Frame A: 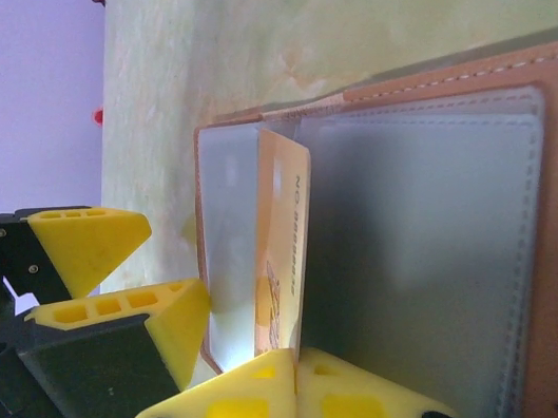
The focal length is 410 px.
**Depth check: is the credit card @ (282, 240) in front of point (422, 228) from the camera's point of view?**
no

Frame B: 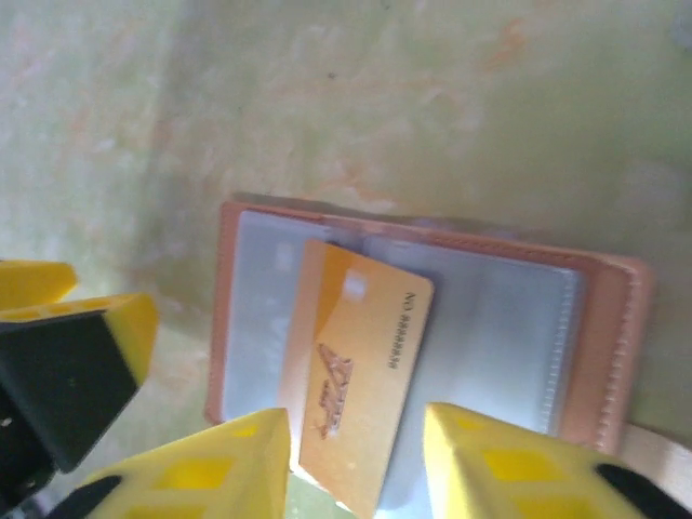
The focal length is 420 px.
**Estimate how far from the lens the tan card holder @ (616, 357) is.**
The camera is 10.6 cm from the tan card holder @ (616, 357).

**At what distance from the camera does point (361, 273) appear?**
Somewhere near 14.3 cm.

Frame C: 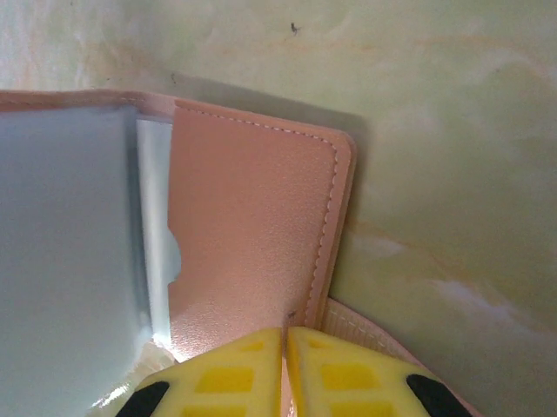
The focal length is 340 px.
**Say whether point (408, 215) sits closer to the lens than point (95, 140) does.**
yes

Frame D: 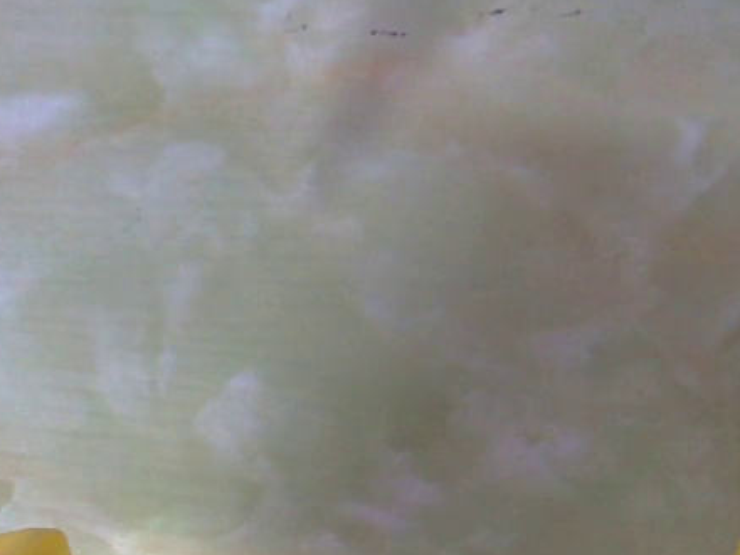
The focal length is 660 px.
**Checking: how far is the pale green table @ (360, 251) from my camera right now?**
Approximately 10.7 cm.

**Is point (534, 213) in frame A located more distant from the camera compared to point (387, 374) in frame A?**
no

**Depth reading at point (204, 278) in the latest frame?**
Maybe 11.0 cm.

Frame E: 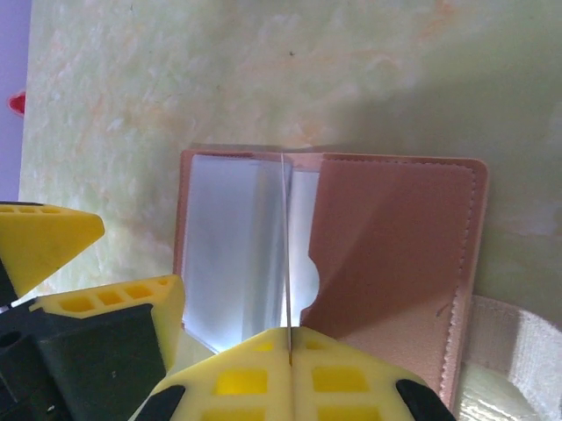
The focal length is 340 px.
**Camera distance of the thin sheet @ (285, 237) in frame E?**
Estimated at 14.6 cm.

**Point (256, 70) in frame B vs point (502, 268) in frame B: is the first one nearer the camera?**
no

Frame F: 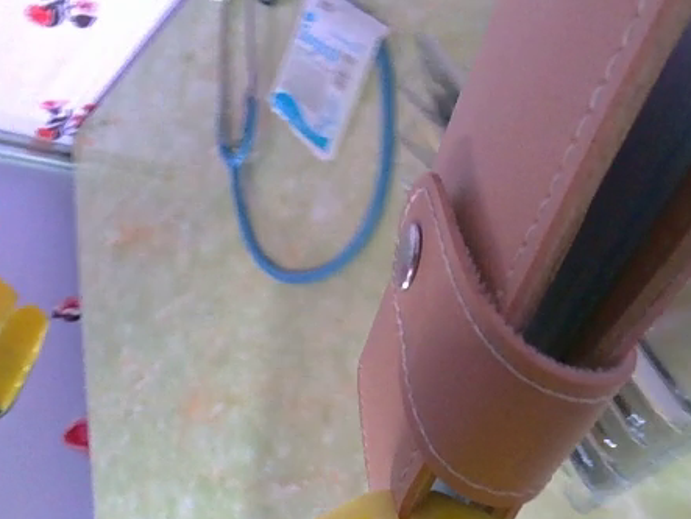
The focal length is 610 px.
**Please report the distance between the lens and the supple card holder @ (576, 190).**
Close to 6.2 cm.

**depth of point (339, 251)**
Its depth is about 46.1 cm.

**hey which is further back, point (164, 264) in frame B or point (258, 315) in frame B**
Point (164, 264) in frame B is the more distant one.

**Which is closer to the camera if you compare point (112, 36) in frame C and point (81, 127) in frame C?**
Going with point (81, 127) in frame C.

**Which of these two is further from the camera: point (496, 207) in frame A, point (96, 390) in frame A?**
My answer is point (96, 390) in frame A.

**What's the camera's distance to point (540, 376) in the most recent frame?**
That's 6.4 cm.

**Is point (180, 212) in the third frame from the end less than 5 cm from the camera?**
no

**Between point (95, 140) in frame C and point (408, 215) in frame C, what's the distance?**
Straight line: 9.2 cm.

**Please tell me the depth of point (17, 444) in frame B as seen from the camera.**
13.7 cm.

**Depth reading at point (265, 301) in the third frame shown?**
Around 9.5 cm.

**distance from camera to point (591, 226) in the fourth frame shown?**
10.3 cm, roughly.

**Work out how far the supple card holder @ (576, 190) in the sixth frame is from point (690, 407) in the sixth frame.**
I'd say 26.2 cm.

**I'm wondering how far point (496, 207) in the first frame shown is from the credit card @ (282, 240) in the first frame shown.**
Straight line: 5.1 cm.

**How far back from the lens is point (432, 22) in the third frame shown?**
The camera is 6.1 cm from point (432, 22) in the third frame shown.

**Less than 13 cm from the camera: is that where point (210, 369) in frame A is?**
no

